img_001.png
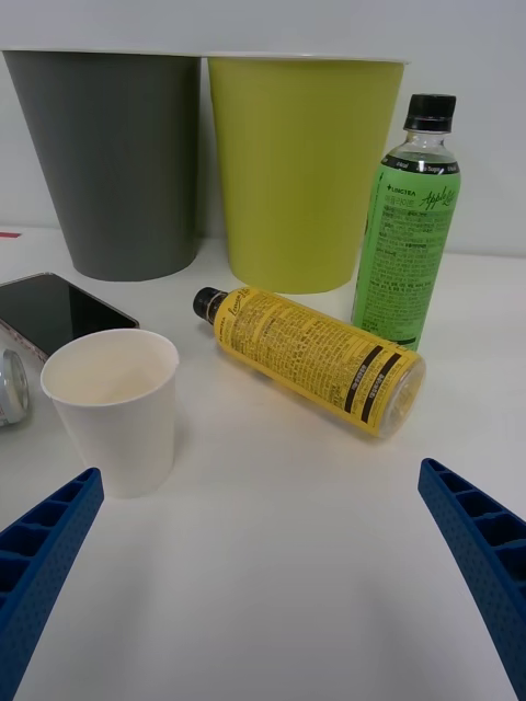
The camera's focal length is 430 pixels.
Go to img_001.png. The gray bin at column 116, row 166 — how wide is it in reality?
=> 167 millimeters, roughly.
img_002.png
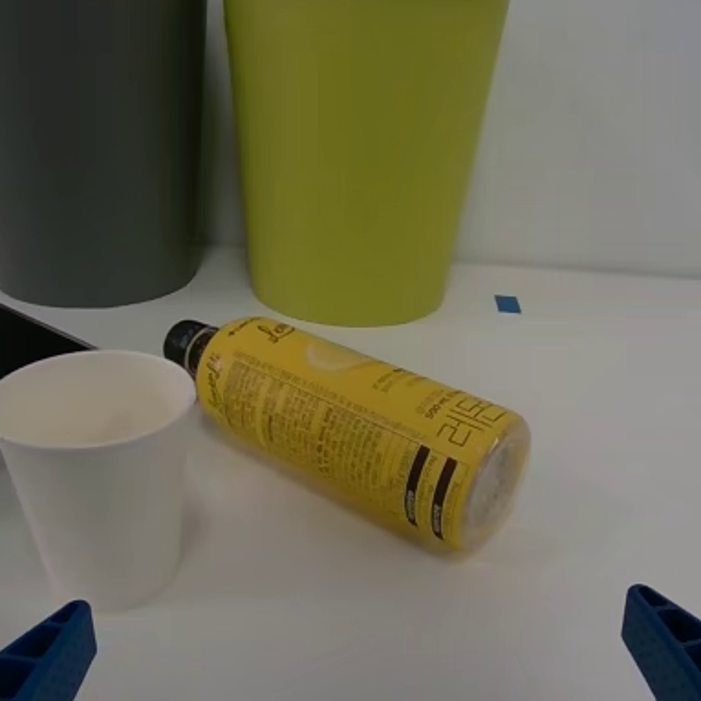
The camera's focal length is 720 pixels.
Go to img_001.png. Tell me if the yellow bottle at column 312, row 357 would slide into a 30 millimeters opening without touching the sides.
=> No.
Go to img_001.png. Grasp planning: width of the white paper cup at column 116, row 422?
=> I'd estimate 65 millimeters.
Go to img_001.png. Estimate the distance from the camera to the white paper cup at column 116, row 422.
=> Looks like 215 millimeters.
